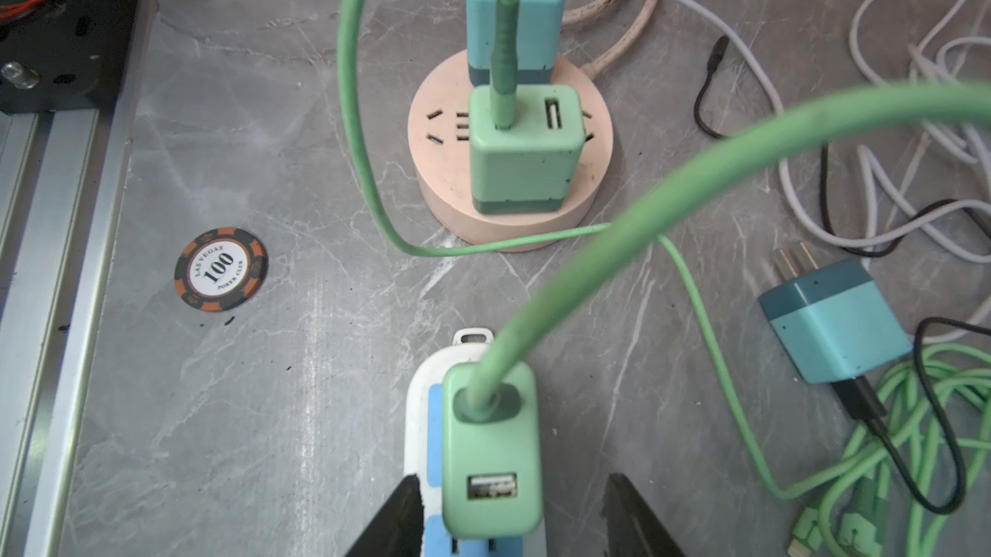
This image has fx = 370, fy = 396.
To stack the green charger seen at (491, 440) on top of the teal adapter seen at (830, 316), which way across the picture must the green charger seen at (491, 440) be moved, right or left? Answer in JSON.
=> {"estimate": "right"}
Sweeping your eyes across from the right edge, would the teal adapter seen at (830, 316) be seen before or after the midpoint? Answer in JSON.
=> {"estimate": "before"}
